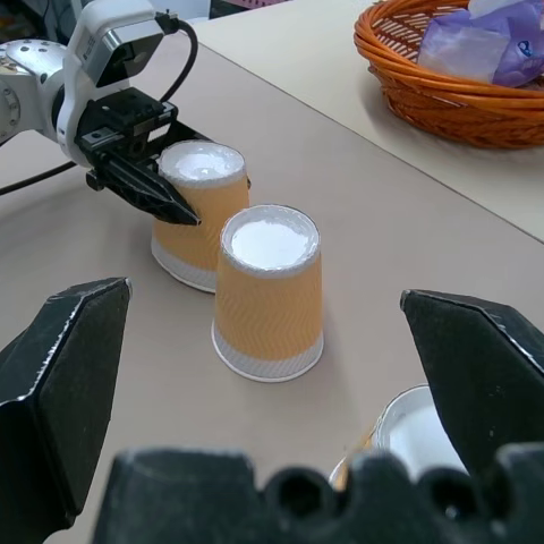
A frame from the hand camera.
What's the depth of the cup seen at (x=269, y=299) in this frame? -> roughly 0.229 m
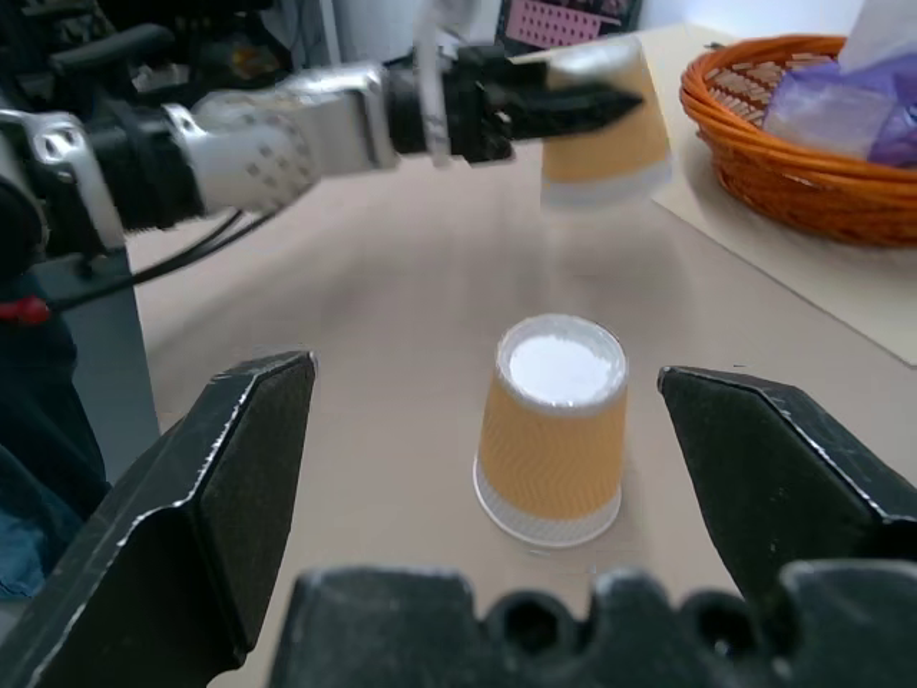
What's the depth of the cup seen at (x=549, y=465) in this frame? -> roughly 0.225 m
